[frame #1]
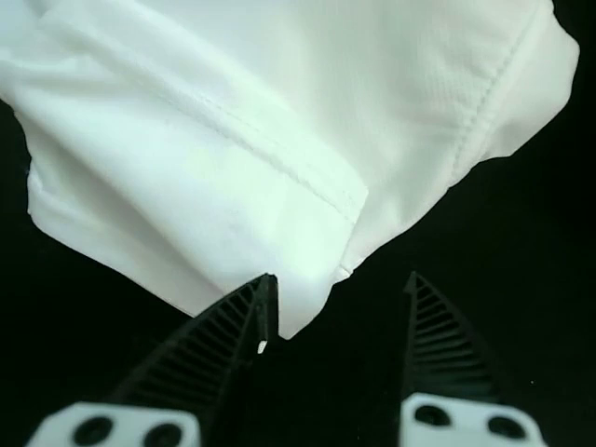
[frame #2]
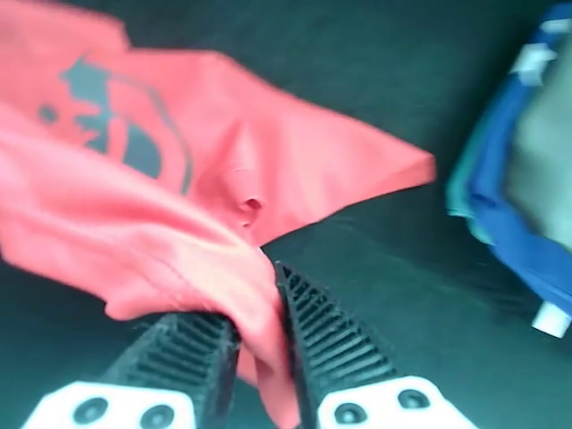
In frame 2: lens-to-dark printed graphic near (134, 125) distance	224 mm.
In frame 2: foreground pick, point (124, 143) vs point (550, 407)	Point (124, 143).
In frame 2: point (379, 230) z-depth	260 mm.
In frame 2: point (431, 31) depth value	253 mm.
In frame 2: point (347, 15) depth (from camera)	246 mm.
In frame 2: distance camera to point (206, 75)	230 mm.
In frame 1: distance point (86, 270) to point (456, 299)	154 mm.
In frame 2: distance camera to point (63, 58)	219 mm.
